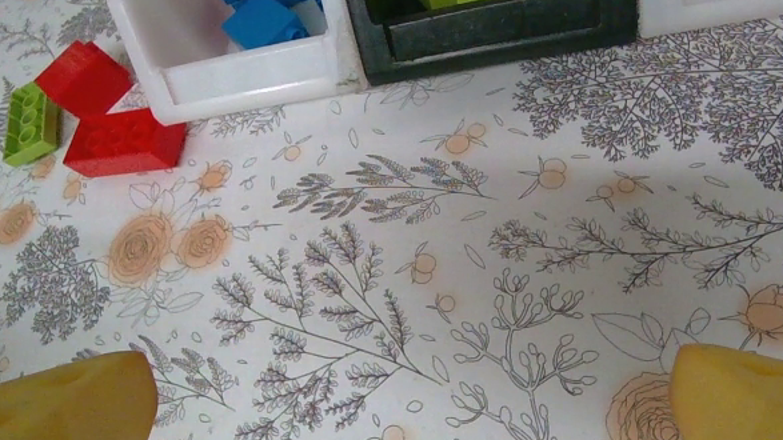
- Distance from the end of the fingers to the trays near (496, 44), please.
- 169mm away.
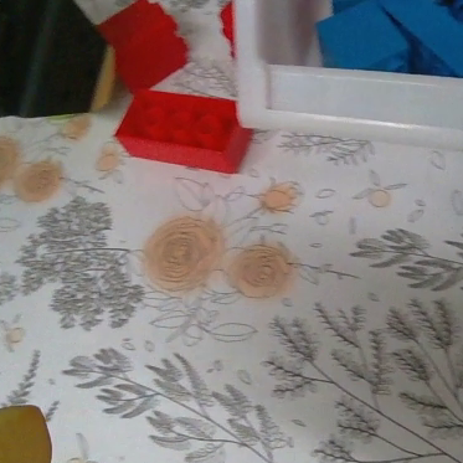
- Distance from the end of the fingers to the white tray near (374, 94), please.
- 151mm away.
